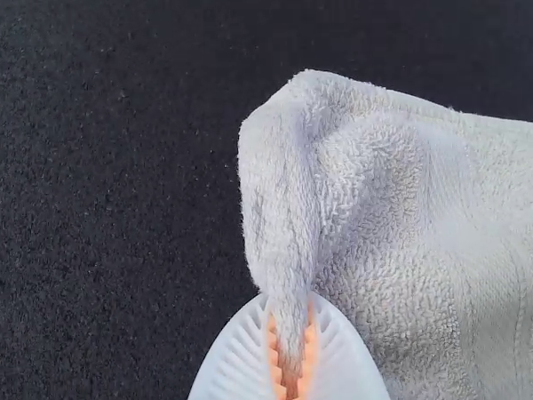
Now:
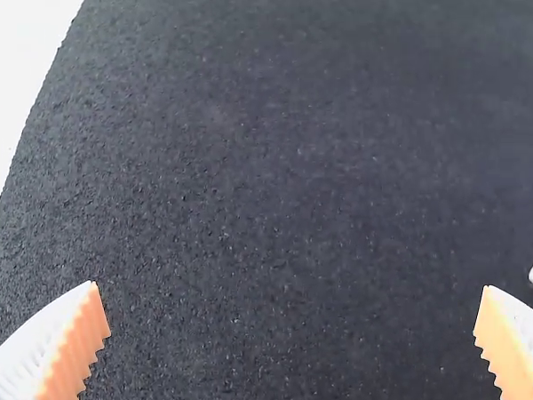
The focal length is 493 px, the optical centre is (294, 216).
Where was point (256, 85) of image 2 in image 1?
[55, 246]
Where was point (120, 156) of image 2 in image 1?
out of view
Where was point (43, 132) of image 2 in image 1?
out of view
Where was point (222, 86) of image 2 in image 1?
[10, 258]
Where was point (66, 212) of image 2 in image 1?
out of view
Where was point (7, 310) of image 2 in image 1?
out of view
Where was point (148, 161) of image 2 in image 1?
out of view
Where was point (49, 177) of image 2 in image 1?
out of view
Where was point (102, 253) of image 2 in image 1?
out of view
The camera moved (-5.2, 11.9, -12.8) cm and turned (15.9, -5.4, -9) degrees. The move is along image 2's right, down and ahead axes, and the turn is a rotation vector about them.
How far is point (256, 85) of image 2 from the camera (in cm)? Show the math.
Same point in image 1: (55, 246)
Lens distortion: too large to triangulate
Depth ≈ 28.3 cm
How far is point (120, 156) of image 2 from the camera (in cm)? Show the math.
Same point in image 1: out of view, so can't triangulate
Depth ≈ 24.5 cm
